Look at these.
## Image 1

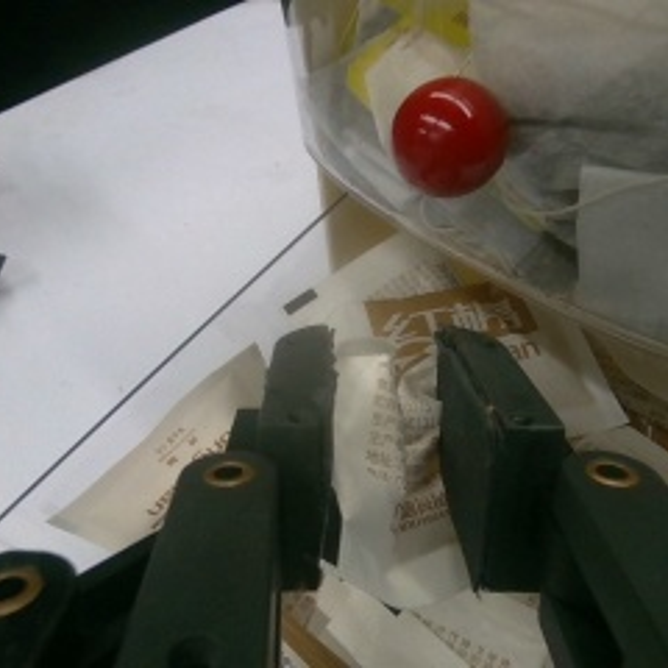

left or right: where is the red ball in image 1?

right

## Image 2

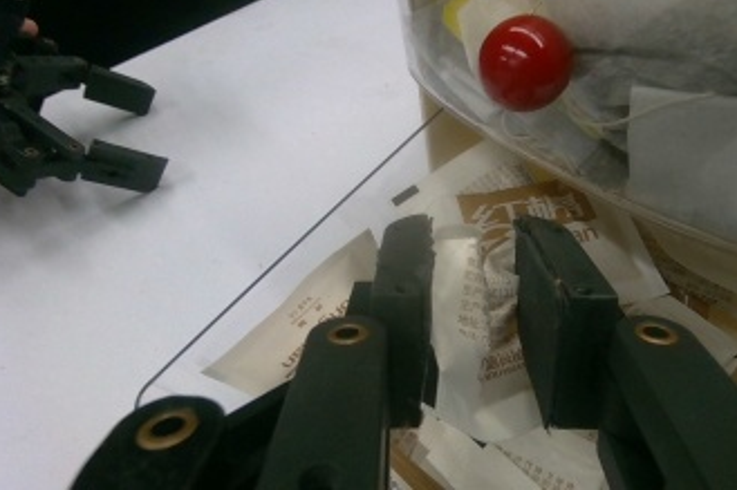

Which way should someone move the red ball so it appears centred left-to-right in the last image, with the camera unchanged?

left

